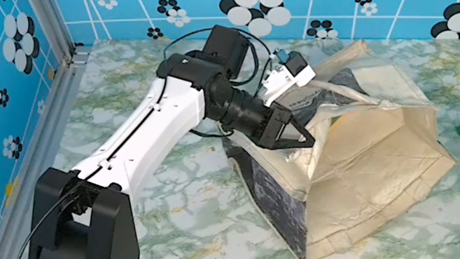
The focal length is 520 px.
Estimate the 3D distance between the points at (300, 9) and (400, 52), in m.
0.26
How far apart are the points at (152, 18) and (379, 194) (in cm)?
65.3
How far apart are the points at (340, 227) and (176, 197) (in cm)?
31.6
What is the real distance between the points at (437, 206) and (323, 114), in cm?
33.6
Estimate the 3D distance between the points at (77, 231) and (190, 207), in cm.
45.4
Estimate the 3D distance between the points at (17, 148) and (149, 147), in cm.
66.4
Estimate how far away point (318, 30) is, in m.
1.23
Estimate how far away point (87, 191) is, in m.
0.51
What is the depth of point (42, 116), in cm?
116.6
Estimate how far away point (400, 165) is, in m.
0.96
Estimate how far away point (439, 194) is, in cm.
99.3
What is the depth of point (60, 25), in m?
1.19
